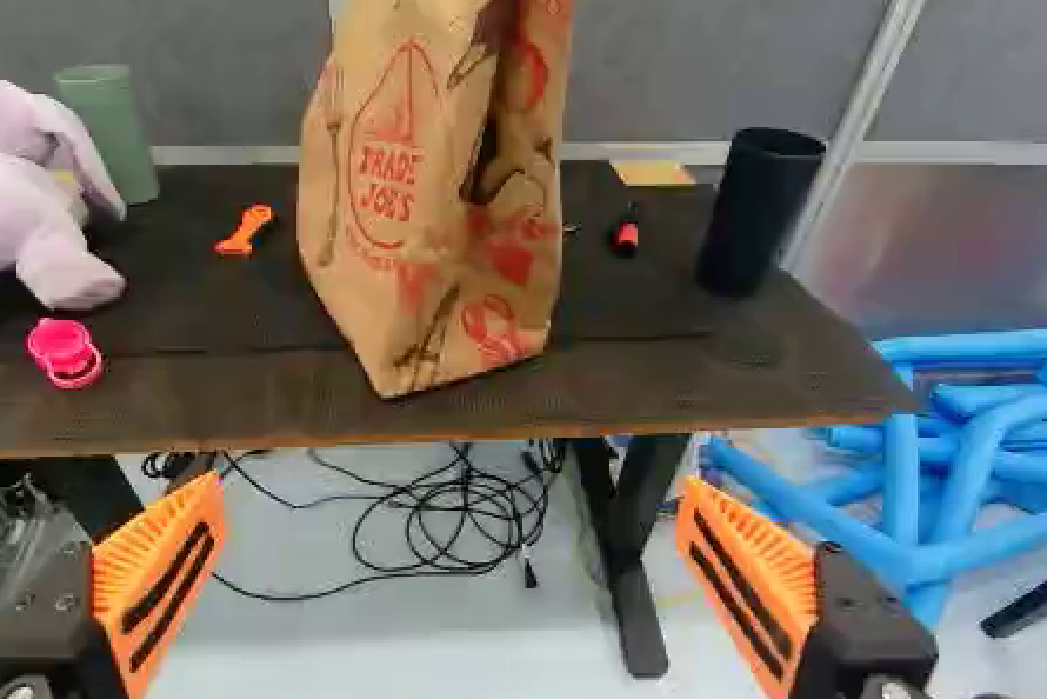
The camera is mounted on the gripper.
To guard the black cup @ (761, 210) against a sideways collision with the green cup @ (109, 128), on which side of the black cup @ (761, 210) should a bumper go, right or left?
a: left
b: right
a
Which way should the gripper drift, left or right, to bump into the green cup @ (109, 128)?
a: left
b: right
a
